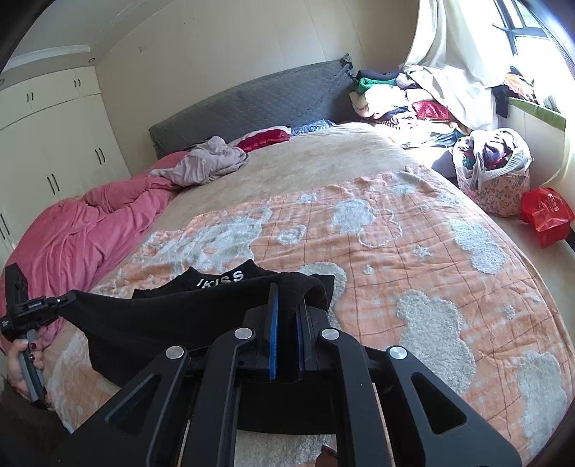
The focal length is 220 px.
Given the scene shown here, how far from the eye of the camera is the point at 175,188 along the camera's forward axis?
1173 millimetres

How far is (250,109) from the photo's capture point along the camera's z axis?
1.790 m

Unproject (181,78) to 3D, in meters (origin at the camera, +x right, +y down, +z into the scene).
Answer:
(-1.146, -1.730, 1.769)

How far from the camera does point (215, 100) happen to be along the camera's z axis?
1.796 meters

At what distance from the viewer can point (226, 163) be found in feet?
3.818

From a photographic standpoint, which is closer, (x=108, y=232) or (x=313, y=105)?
(x=108, y=232)

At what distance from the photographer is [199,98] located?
1.903 meters

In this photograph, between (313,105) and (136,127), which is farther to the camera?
(136,127)

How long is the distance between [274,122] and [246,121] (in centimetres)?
26.3

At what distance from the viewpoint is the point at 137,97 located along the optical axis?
184.7cm

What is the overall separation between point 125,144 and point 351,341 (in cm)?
326.7

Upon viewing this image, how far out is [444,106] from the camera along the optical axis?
1027 millimetres

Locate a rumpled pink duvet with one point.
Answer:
(83, 230)

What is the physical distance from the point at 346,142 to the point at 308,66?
1255 millimetres

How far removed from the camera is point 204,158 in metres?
1.119

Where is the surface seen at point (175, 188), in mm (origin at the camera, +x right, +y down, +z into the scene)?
(-659, -280, 1184)

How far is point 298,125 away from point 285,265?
1752 millimetres

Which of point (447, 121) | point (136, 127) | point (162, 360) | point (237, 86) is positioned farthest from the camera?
point (136, 127)
